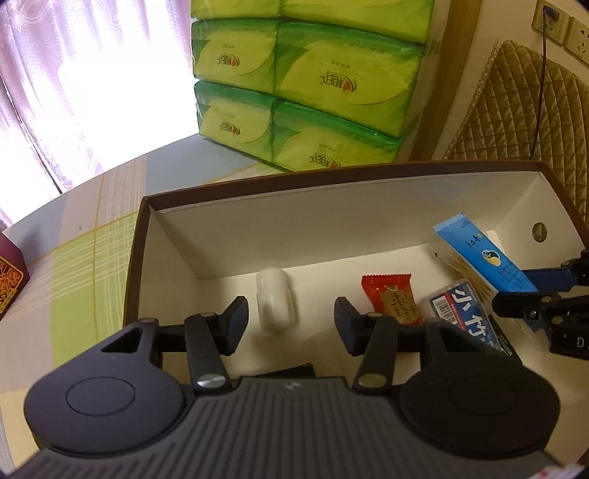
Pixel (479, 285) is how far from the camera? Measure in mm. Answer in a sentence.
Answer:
Pixel (479, 285) sits 206 mm from the camera.
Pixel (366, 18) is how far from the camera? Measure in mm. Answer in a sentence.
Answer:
Pixel (366, 18) sits 156 mm from the camera.
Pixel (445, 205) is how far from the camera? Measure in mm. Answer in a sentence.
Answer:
Pixel (445, 205) sits 200 mm from the camera.
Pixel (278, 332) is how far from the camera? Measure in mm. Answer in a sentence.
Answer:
Pixel (278, 332) sits 215 mm from the camera.
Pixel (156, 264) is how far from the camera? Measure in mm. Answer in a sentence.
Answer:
Pixel (156, 264) sits 151 mm from the camera.
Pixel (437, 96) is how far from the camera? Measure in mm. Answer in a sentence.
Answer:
Pixel (437, 96) sits 549 mm from the camera.
